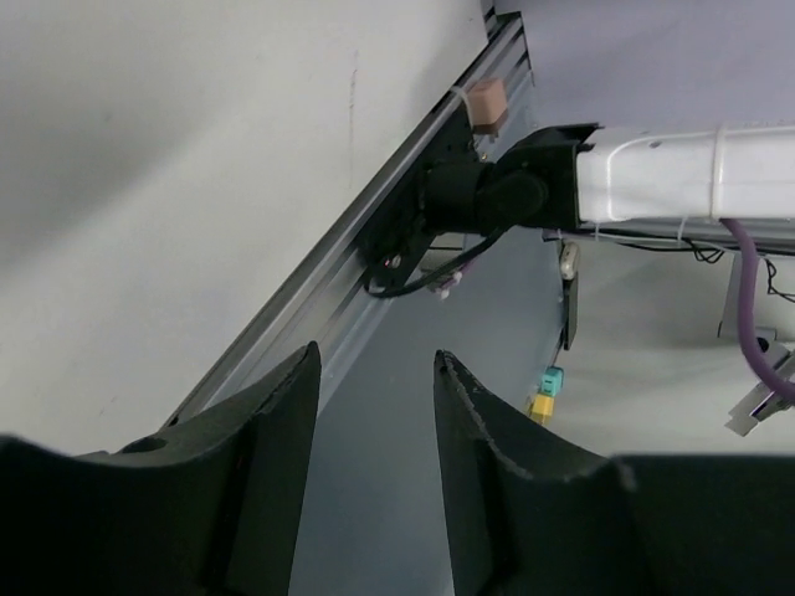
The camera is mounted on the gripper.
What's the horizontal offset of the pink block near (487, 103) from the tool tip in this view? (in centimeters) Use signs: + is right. 9.2
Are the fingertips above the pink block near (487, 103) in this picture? no
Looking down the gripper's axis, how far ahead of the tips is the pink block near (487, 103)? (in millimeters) 378
